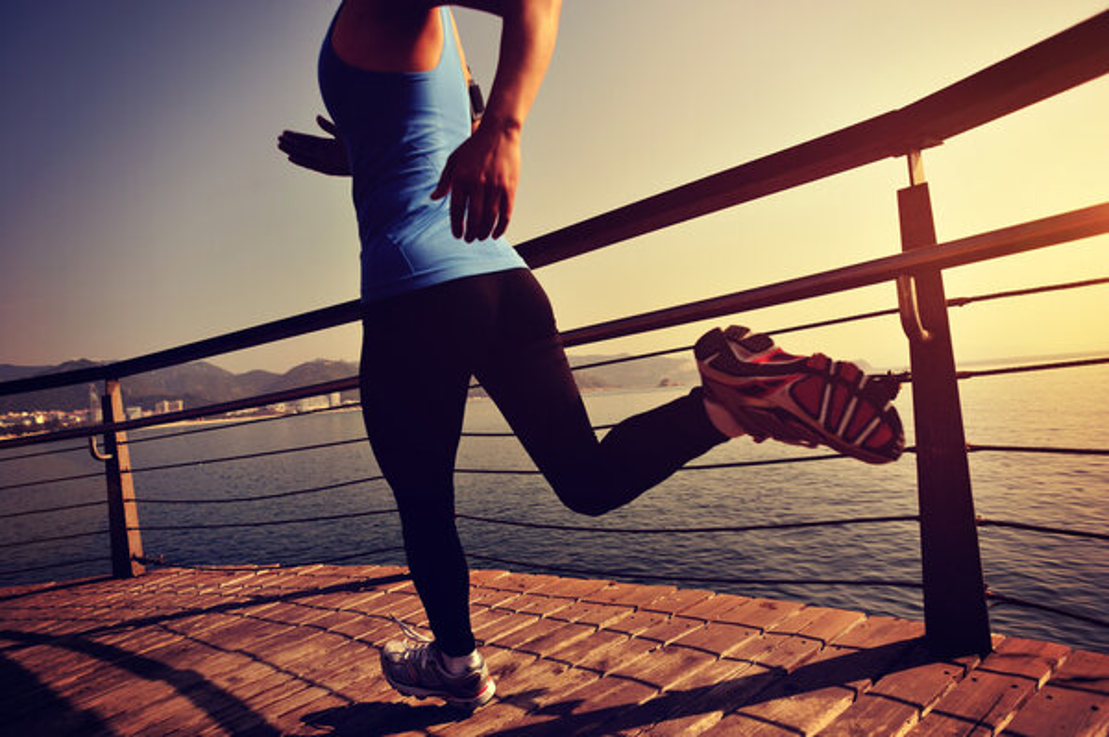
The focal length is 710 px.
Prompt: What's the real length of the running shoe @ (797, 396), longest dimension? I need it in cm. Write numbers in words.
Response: thirty centimetres

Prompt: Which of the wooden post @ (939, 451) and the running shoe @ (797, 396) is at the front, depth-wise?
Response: the running shoe

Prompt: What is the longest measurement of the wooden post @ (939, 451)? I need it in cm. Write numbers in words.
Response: eighty-seven centimetres

